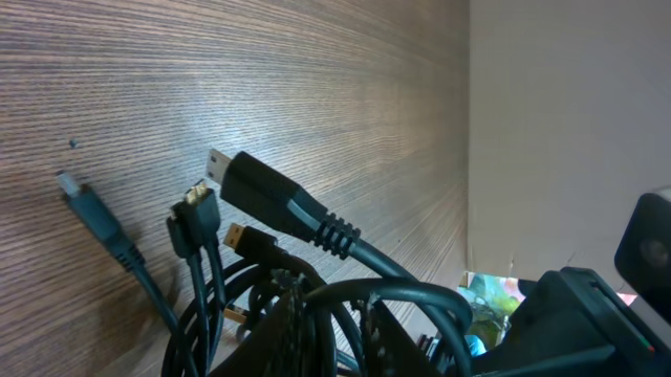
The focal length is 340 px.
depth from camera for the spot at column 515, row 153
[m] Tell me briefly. The spot at column 515, row 153 appears at a camera distance of 0.811 meters.
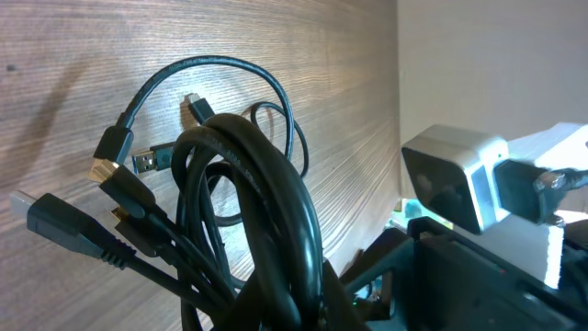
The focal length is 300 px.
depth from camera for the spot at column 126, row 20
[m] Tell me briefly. The spot at column 126, row 20 appears at a camera distance of 0.194 meters.
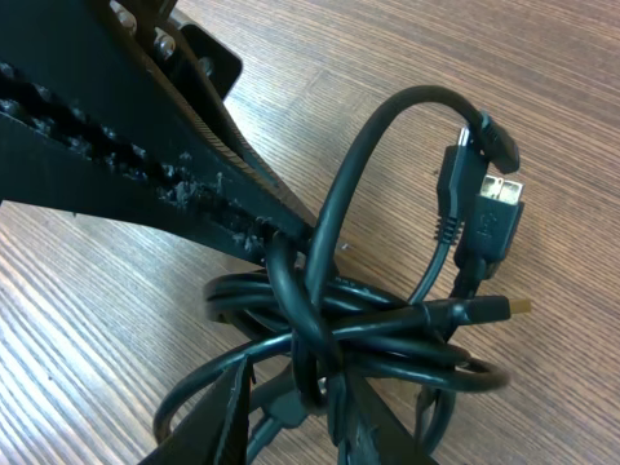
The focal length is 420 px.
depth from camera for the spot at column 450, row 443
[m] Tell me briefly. The spot at column 450, row 443 appears at a camera distance of 0.212 meters.
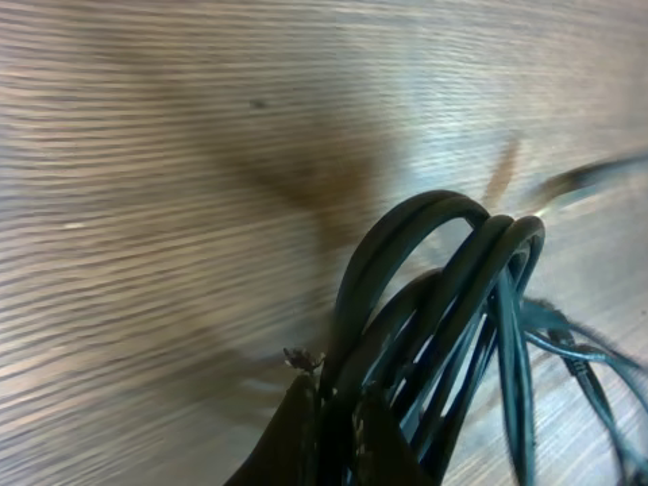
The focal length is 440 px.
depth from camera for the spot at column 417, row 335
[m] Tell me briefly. The spot at column 417, row 335 appears at a camera distance of 0.105 meters.
